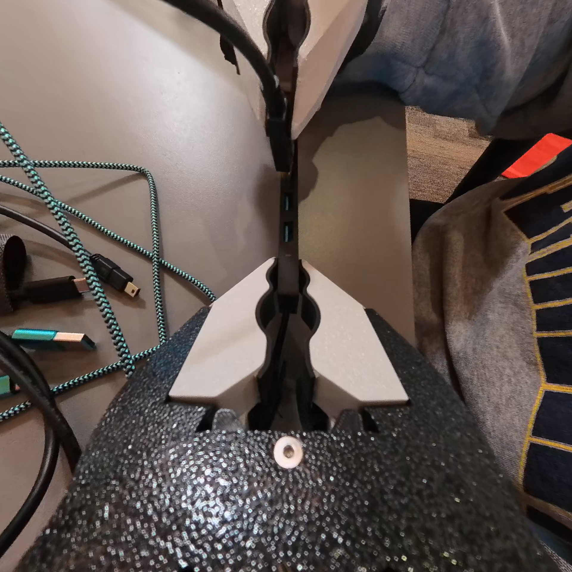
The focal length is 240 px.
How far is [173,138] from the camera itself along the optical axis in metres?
0.18

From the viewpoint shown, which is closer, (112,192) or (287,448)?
(287,448)

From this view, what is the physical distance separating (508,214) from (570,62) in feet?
0.40

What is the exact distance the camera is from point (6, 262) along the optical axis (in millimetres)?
128

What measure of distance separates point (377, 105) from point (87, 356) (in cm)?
29.3

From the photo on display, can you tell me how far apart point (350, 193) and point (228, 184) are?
92 millimetres

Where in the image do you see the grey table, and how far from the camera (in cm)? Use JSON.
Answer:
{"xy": [155, 124], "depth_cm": 18.0}

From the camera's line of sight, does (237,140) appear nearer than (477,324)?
Yes

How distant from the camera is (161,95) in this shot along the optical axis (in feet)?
0.62

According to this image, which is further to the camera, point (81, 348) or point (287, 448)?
point (81, 348)

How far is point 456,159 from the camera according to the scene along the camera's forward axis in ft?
4.14

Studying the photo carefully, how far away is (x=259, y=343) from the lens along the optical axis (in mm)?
80

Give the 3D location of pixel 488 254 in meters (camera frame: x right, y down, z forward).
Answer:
(0.209, -0.032, 0.248)

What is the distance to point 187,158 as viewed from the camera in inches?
6.87

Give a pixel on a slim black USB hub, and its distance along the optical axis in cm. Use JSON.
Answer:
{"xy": [288, 216], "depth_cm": 13.1}

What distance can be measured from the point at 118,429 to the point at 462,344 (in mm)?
277

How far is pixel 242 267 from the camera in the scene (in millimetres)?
154

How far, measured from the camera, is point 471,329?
0.762 ft

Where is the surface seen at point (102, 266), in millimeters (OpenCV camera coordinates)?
(-101, -11, 133)

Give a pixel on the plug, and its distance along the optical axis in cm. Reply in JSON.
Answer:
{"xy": [280, 145], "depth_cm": 11.1}
